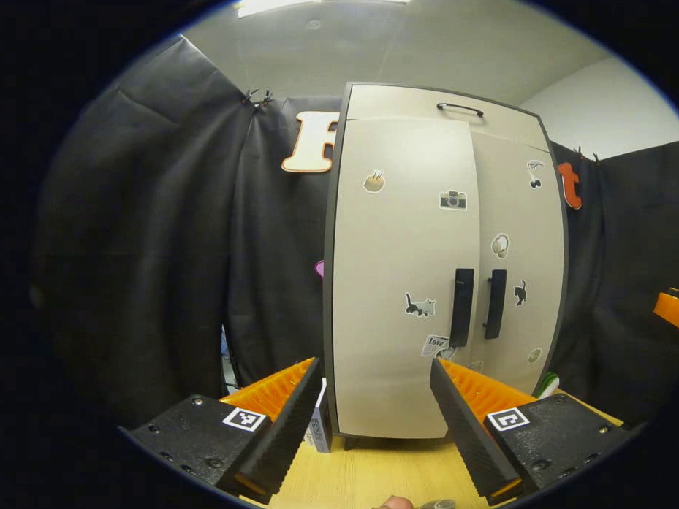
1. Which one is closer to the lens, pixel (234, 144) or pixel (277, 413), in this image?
Pixel (277, 413)
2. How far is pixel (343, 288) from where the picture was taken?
Approximately 38.5 cm
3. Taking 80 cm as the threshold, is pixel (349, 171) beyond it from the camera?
No
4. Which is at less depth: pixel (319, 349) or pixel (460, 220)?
Pixel (460, 220)
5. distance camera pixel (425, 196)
Approximately 36.3 cm
